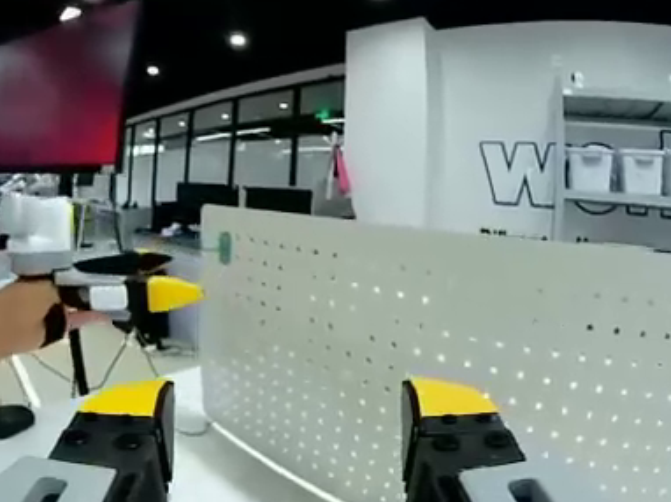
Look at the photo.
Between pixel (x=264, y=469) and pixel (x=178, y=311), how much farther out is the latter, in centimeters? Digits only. 198.2
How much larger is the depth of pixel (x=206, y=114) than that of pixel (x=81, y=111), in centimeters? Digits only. 423.9
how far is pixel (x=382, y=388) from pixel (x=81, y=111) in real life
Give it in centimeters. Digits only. 69.0
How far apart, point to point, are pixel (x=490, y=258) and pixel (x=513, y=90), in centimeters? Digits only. 263.0
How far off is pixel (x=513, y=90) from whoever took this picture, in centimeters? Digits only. 232.8
